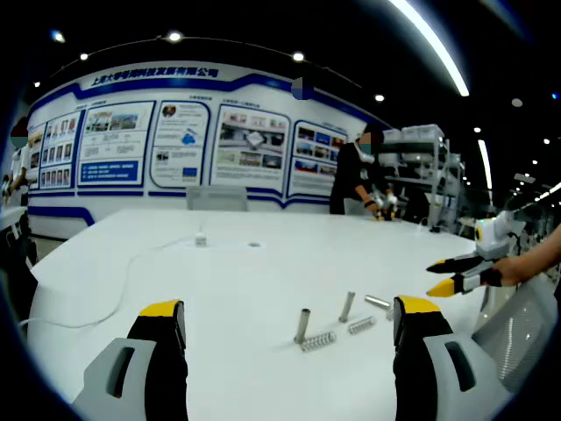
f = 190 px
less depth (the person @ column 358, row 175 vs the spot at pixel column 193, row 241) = spot at pixel column 193, row 241
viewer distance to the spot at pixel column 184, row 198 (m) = 1.96
